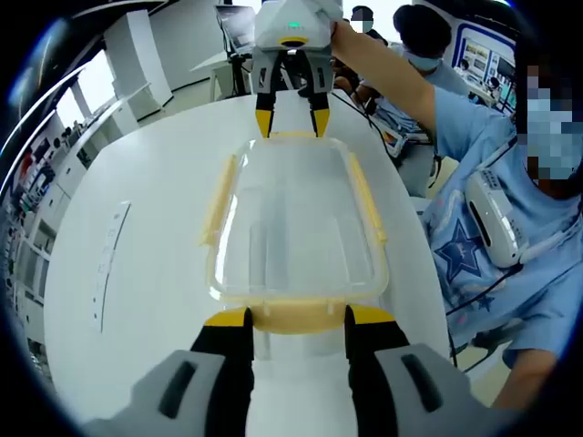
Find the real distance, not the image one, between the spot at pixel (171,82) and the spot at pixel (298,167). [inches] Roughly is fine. About 194 inches.
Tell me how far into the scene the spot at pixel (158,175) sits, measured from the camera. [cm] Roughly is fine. About 34 centimetres.
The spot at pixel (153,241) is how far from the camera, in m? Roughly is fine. About 0.25 metres.
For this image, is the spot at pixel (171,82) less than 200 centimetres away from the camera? No.
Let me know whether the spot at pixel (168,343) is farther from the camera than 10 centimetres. Yes.
